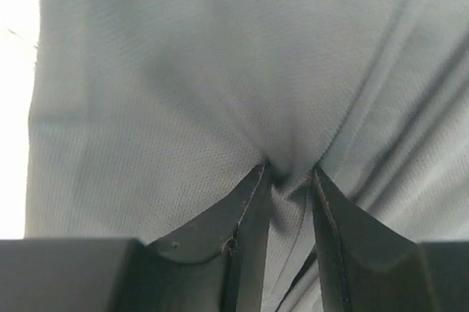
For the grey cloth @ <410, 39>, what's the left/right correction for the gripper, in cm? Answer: Right by 4.2 cm
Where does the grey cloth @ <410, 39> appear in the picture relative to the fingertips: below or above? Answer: Above
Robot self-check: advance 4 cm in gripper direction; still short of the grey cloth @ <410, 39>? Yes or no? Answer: No
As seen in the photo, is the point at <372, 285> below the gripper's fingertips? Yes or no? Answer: Yes
